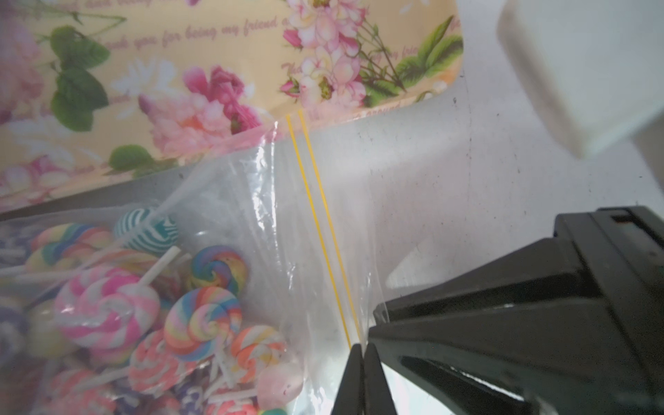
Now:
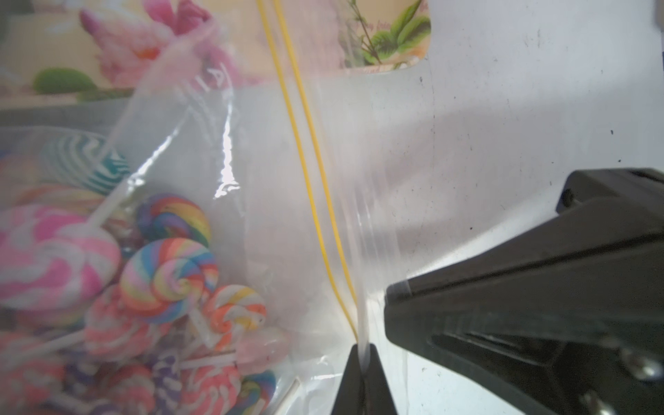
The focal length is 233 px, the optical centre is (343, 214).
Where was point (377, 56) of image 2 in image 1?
[402, 85]
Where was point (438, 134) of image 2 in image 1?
[475, 158]
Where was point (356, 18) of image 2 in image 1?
[378, 49]
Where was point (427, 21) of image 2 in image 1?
[459, 39]
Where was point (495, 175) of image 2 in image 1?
[551, 200]
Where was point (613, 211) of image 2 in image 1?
moved
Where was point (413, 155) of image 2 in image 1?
[444, 185]
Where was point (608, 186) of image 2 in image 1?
moved
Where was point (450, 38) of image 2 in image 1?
[493, 46]
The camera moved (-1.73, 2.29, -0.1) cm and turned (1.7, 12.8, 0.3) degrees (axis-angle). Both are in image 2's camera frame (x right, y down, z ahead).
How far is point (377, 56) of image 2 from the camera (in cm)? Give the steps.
Match in image 1: (402, 85)
Lens distortion: small, but non-square pixels can throw off triangulation
Estimated depth ≈ 12.6 cm
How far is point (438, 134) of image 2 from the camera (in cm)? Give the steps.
Match in image 1: (475, 158)
Lens distortion: small
With the camera's turn undone = (475, 158) rotated by (-1.7, -12.8, -0.3) degrees = (412, 170)
Disparity in y = 170 - 134 = 36 px
Pixels from centre = 170 - 214 = -44 px
Depth = (focal length * move down - pixels from centre * move ahead) / disparity = (233 * 2.29 - (-44) * (-0.1)) / 36 = (533.57 - 4.4) / 36 = 529.17 / 36 = 14.7 cm
